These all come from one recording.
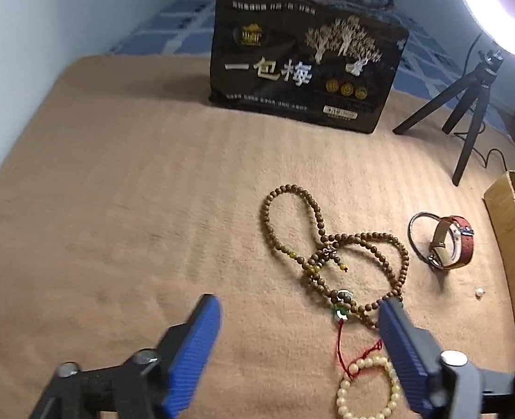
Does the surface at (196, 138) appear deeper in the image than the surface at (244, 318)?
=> Yes
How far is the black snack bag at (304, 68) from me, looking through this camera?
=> Roughly 327 millimetres
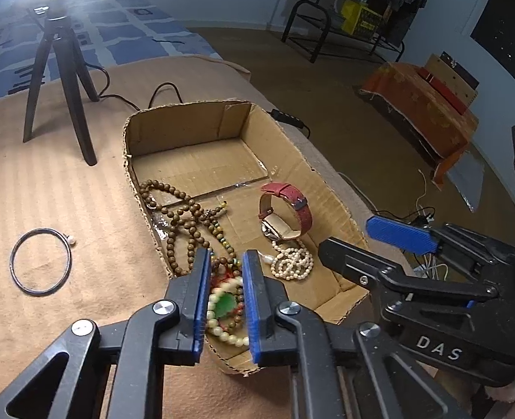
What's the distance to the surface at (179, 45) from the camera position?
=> Roughly 513 millimetres
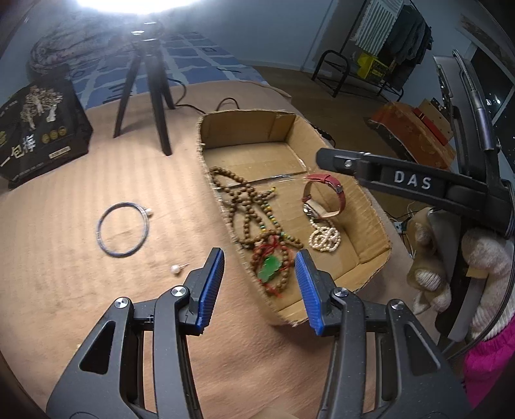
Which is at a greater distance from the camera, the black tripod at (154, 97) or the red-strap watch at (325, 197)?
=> The red-strap watch
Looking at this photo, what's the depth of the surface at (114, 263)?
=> Roughly 170 millimetres
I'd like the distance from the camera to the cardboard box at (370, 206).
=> Roughly 224 millimetres
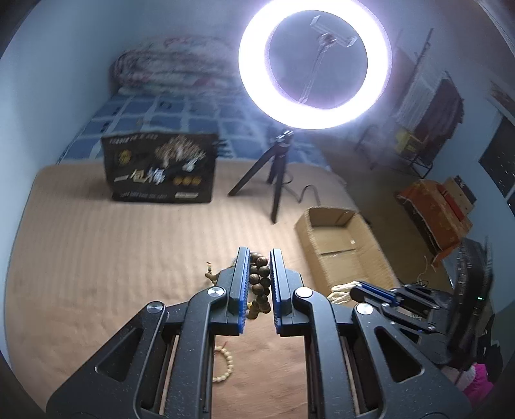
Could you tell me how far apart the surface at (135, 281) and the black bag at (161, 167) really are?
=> Roughly 219 millimetres
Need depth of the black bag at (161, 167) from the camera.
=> Roughly 356 millimetres
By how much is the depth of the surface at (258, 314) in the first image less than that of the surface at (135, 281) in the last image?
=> 48 millimetres
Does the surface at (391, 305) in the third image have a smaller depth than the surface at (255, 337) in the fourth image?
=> Yes
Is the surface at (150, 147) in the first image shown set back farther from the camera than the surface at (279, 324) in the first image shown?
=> Yes
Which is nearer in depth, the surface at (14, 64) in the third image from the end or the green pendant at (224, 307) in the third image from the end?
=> The green pendant at (224, 307) in the third image from the end
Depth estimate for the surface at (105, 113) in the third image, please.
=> Roughly 287 millimetres
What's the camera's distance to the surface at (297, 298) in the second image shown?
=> Roughly 249 millimetres
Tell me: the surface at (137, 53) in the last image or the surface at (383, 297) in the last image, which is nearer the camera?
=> The surface at (383, 297) in the last image
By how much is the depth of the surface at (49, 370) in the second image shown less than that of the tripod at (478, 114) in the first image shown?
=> 249 millimetres
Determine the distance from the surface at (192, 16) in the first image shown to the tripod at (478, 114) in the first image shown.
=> Roughly 721 millimetres
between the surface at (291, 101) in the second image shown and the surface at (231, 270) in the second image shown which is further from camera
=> The surface at (291, 101) in the second image shown
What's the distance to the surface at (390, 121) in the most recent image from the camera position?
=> Roughly 1489 millimetres
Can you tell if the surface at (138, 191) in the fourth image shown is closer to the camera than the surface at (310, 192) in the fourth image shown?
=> Yes
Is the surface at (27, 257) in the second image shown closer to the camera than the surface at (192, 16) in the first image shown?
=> Yes
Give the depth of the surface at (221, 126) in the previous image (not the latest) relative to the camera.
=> Roughly 265 millimetres
